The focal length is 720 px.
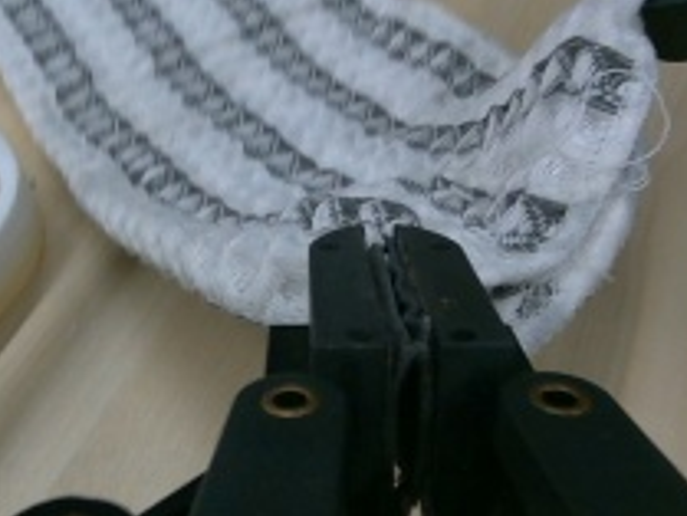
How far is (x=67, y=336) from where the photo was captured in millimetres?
189

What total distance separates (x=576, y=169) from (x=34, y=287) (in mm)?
146

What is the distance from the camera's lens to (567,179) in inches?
5.34

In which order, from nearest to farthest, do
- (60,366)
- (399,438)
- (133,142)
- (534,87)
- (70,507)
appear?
(70,507) < (399,438) < (534,87) < (60,366) < (133,142)

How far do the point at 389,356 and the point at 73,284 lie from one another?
144 millimetres

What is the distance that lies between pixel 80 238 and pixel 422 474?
0.155m

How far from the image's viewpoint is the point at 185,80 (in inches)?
9.52

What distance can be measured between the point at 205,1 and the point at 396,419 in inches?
8.98

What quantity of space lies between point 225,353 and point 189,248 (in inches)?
1.28

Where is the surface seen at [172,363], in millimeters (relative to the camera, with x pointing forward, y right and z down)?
(187, -45, 27)

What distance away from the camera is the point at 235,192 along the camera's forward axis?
8.33 inches

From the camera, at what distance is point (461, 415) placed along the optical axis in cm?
7.7

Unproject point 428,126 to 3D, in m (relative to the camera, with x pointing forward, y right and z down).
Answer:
(0.230, 0.027, -0.042)

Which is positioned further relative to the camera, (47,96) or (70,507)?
(47,96)

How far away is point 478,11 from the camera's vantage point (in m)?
0.274

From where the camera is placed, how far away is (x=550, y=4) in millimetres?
277

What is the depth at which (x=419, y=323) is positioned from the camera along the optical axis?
3.29 inches

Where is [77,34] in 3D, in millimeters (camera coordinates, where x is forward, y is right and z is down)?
(253, -97, -81)

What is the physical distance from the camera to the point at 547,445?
6.4cm

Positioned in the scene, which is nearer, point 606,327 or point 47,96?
point 606,327

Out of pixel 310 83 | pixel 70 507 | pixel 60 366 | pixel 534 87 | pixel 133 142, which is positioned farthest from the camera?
pixel 310 83

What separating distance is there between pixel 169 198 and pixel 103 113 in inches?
1.78

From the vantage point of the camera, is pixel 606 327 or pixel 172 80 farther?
pixel 172 80
